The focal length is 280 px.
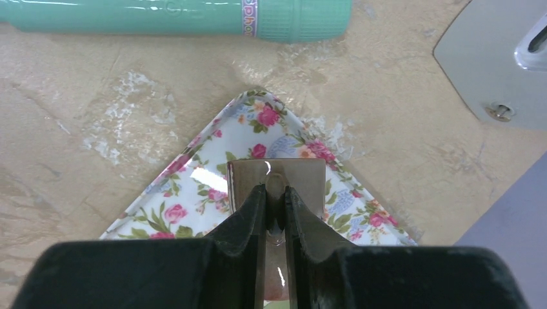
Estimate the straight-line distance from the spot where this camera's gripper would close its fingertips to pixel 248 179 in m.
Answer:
0.025

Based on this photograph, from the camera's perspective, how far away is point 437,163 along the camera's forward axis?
0.937ft

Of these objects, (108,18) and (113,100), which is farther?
(113,100)

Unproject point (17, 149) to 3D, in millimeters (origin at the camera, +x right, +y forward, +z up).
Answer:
(-191, 202, 6)

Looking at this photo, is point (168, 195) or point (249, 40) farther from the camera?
point (168, 195)

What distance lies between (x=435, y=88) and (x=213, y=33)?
0.201 m

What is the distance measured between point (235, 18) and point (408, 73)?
0.159 metres

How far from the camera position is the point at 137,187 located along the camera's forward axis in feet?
0.756

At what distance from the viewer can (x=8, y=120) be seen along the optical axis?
0.194m

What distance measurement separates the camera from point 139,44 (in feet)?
0.637

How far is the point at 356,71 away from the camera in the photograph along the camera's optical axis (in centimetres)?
23.3

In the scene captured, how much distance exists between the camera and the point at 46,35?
7.14 inches

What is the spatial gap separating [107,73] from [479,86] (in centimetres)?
29.2

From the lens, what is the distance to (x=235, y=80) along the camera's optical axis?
0.216 metres

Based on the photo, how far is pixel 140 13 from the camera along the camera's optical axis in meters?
0.161

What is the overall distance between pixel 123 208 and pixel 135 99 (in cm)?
9.4

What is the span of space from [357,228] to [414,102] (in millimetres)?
137

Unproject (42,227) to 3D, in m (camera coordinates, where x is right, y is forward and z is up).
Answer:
(-0.193, 0.226, -0.057)

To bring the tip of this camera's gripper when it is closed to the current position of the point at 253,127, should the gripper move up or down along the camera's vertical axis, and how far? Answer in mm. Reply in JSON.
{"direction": "up", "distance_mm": 52}

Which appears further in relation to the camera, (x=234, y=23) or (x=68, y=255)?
(x=234, y=23)

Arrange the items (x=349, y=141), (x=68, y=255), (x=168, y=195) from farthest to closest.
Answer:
(x=349, y=141) > (x=168, y=195) > (x=68, y=255)

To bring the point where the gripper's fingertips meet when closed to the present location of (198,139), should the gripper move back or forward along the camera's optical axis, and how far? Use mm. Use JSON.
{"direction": "forward", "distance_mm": 63}

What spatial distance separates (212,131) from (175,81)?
4.6 cm

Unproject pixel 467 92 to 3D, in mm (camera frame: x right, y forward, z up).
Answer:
(169, 248, 59)

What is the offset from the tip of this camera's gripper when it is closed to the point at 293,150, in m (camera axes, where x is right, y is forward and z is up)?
(0.015, 0.096, 0.033)

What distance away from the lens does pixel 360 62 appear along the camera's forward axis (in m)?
0.231

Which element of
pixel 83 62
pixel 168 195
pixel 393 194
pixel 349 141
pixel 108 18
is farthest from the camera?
pixel 393 194
